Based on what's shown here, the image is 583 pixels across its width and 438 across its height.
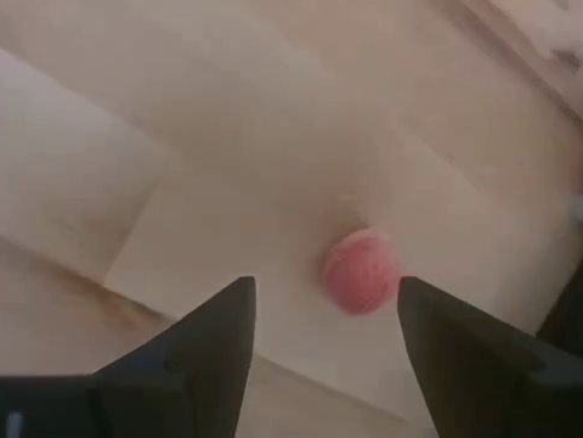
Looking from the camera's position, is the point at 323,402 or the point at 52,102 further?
the point at 323,402

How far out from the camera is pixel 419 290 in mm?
94

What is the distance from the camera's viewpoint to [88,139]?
0.11 m

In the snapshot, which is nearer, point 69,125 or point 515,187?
point 69,125

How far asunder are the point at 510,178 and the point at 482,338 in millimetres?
106

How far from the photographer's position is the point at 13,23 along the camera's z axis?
0.10m

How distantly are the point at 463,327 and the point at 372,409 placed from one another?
0.330ft

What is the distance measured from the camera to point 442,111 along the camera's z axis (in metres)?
0.14

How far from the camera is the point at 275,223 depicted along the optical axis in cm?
13.2

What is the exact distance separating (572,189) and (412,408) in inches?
4.47

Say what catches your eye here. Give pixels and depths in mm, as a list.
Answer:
- small red ball (360, 270): 138 mm

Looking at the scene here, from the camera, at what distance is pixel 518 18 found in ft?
0.46

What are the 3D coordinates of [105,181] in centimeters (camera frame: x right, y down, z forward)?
(-5.5, -1.1, 11.6)

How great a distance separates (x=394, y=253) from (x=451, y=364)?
2.77 inches

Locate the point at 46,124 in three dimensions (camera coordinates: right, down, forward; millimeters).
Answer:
(-68, -26, 110)

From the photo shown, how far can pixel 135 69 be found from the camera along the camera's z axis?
113 mm

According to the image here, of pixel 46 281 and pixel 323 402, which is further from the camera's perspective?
pixel 323 402

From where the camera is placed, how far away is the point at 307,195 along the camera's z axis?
13.3 cm
